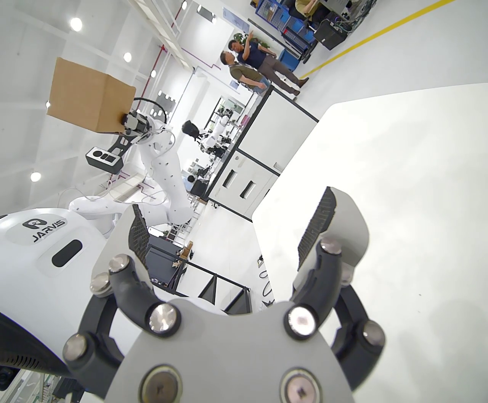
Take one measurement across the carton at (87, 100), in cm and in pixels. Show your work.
True size ≈ 8.1 cm
Edges: (79, 126), (98, 71)
Apparent size = √((98 − 79)² + (126 − 71)²) = 58 px
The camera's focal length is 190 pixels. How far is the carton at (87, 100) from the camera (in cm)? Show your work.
Distance from the camera = focal length × true size / apparent size = 190 × 8.1 / 58 = 26.5 cm
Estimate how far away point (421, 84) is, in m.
1.06
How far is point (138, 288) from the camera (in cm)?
7.0
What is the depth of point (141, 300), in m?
0.07
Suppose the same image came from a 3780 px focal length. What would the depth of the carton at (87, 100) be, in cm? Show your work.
Distance from the camera = focal length × true size / apparent size = 3780 × 8.1 / 58 = 527.9 cm
